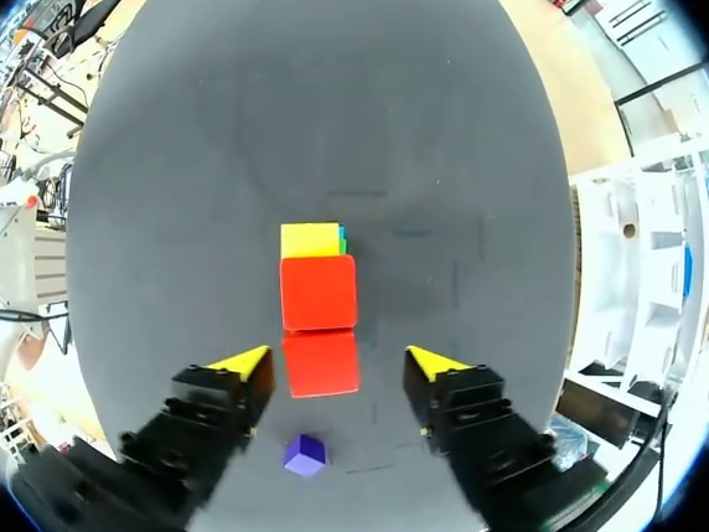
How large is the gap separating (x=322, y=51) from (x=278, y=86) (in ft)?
0.22

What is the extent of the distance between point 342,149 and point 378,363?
0.20m

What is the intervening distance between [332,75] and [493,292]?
0.28 m

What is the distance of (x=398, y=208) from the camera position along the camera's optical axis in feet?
0.74

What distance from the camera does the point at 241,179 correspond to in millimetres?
207

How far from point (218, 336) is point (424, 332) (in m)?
0.19

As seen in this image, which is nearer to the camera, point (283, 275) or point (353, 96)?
point (283, 275)

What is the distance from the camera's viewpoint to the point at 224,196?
0.21 m

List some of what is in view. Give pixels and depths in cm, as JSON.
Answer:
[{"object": "yellow cube", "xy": [311, 239], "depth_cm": 13.1}]

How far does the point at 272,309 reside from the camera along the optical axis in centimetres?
21.5

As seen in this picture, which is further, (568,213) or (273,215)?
(568,213)

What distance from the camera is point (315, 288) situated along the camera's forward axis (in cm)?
10.3

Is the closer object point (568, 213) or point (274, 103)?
point (274, 103)

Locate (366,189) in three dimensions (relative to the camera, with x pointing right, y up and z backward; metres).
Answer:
(0.010, 0.067, -0.222)

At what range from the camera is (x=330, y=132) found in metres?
0.21

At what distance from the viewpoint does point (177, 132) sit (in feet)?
0.64

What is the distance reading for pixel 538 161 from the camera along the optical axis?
24.6cm

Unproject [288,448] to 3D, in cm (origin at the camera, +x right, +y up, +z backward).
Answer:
(-6.7, -19.0, -21.8)
